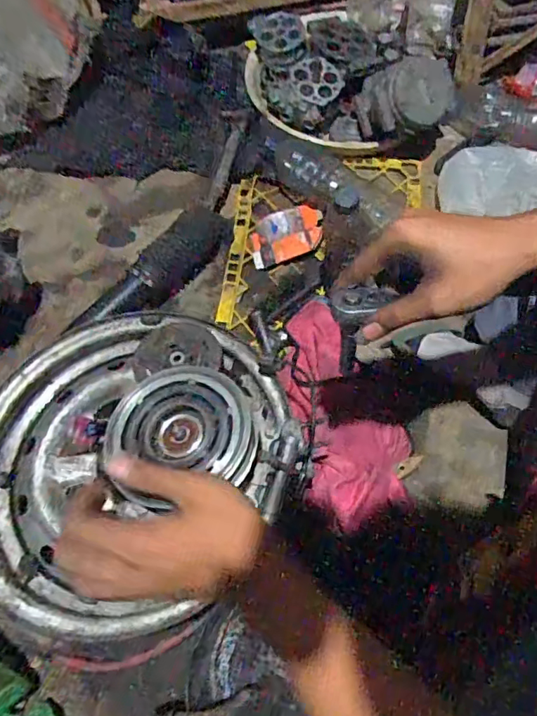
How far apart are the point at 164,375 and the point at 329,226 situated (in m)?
0.508

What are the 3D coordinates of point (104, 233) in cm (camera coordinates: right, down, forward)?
(-26.7, -22.0, 95.7)

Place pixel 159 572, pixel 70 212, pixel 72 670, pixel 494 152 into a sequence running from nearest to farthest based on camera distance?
pixel 159 572 < pixel 72 670 < pixel 494 152 < pixel 70 212

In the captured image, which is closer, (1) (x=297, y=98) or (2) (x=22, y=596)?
(2) (x=22, y=596)

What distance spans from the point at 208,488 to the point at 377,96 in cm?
81.9

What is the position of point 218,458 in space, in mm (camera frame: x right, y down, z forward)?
(-31, 75, 409)

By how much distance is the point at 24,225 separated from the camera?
1005mm

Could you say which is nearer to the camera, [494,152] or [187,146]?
[494,152]

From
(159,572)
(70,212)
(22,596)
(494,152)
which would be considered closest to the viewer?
(159,572)

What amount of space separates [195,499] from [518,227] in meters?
0.295

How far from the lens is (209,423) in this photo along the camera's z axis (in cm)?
42.4

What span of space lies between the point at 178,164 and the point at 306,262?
338mm

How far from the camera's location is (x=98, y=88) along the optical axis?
3.185 ft

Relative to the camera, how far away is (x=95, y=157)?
1.020 m

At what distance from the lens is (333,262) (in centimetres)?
84.5

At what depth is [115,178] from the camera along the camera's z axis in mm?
1019

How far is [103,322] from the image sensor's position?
694 millimetres

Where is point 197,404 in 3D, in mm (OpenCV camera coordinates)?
(-49, 35, 431)

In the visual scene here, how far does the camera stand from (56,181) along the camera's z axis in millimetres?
1018

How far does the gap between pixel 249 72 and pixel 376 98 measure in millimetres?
275

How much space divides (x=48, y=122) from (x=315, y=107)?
475 mm

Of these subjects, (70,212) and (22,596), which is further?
(70,212)

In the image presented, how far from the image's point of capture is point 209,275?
2.849ft
